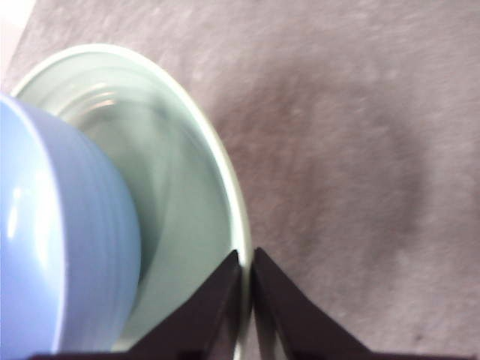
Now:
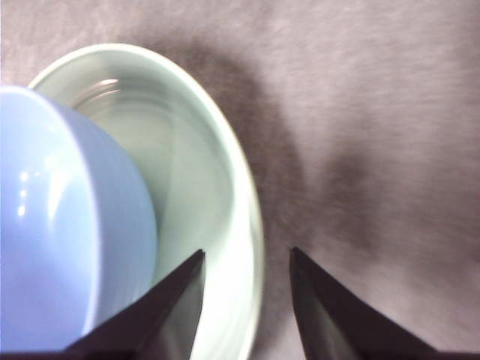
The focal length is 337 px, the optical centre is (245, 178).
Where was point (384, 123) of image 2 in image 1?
[348, 170]
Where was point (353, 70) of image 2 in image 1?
[333, 140]
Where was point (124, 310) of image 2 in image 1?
on the gripper
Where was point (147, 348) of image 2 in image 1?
on the gripper
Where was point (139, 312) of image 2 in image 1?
on the gripper
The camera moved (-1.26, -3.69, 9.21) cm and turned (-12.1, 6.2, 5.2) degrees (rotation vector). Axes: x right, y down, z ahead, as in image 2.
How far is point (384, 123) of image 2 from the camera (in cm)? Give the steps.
In image 1: (348, 170)
Lens distortion: small
Without the rotation = (348, 170) rotated by (12.1, -6.2, -5.2) degrees = (307, 91)
Shift in x = 307 − 384 = -77 px
Pixels from centre = 307 − 245 = 62 px
Depth = (focal length × move right − pixels from centre × move ahead) / shift = (337 × (-1.26) − 62 × 9.21) / (-77) = (-424.62 − 571.02) / (-77) = -995.64 / (-77) = 12.9 cm
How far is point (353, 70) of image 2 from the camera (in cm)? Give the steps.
In image 1: (333, 140)
Lens distortion: small
Without the rotation = (333, 140) rotated by (12.1, -6.2, -5.2) degrees = (291, 60)
Shift in x = 291 − 353 = -62 px
Pixels from centre = 291 − 245 = 46 px
Depth = (focal length × move right − pixels from centre × move ahead) / shift = (337 × (-1.26) − 46 × 9.21) / (-62) = (-424.62 − 423.66) / (-62) = -848.28 / (-62) = 13.7 cm
